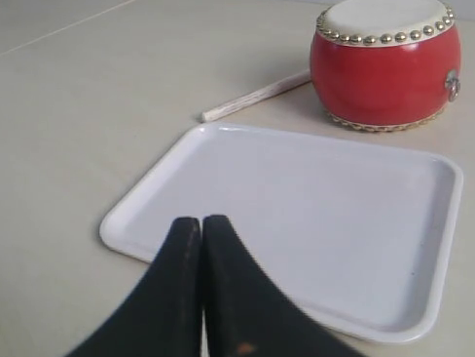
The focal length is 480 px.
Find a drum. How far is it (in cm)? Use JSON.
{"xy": [385, 54], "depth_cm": 42.8}
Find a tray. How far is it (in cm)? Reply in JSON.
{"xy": [347, 222], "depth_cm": 38.2}
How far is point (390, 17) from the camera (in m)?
0.45
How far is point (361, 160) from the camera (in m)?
0.44
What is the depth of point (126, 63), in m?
0.74
